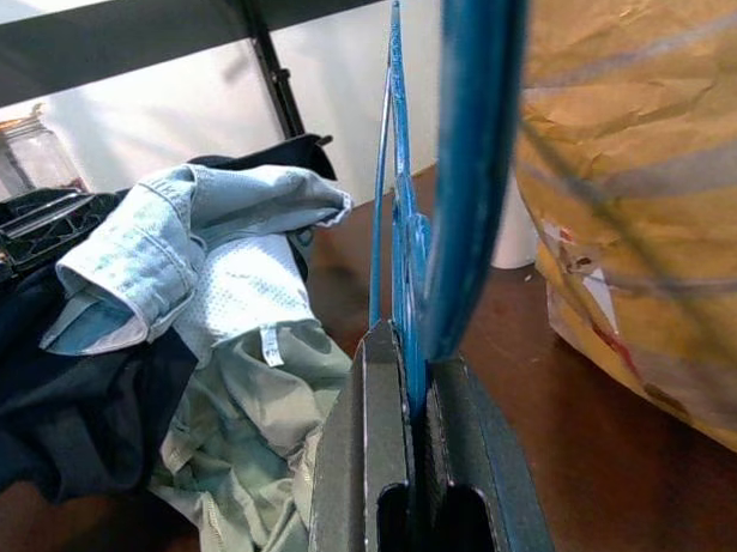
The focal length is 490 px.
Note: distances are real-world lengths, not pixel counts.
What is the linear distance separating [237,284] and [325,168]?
223 millimetres

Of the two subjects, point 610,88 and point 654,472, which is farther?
point 654,472

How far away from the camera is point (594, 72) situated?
19.9 centimetres

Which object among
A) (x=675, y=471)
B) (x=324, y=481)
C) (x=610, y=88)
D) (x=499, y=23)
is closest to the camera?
(x=499, y=23)

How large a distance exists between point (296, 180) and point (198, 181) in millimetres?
110

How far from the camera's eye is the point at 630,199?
0.22 metres

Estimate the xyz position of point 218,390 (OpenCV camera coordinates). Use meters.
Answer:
(-0.105, 0.081, 0.341)

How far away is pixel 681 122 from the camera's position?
0.19 m

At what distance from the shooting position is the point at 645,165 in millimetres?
203

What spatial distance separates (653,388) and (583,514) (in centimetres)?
8.2

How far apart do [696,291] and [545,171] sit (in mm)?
87

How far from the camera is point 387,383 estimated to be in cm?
8.0

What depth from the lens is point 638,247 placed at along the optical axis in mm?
226

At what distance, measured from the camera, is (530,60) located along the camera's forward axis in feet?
0.69

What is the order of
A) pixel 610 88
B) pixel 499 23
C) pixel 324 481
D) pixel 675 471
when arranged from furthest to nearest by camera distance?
pixel 675 471, pixel 610 88, pixel 324 481, pixel 499 23

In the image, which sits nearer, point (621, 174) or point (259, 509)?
point (621, 174)

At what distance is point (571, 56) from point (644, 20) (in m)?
0.03

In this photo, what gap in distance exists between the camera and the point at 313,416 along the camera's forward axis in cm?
33.1

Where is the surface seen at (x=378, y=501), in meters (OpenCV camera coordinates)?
(0.001, 0.029, 0.064)

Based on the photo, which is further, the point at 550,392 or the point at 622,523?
the point at 550,392

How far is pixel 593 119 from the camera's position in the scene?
0.683 ft

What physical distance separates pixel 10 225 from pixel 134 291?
10.9 cm

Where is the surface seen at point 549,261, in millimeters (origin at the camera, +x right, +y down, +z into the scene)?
(118, -10, 315)
